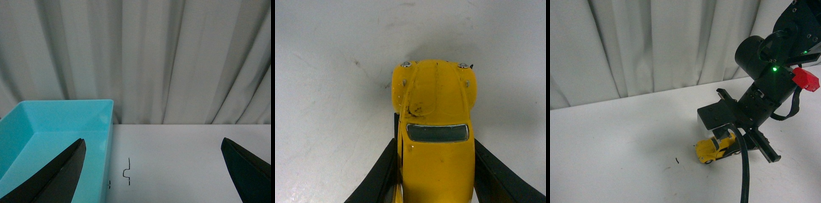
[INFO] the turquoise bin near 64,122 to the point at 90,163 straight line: 146 millimetres
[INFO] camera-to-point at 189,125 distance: 522 millimetres
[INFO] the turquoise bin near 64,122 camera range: 465 millimetres
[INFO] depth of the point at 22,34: 368 millimetres
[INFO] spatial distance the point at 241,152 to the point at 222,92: 435 millimetres
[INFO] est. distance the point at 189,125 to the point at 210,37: 262 millimetres
